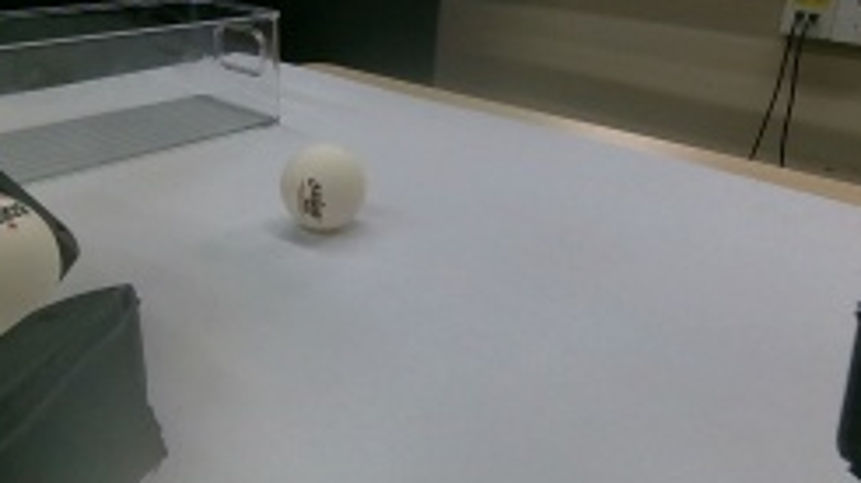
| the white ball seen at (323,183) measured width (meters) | 0.04 |
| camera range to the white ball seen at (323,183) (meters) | 0.34 |
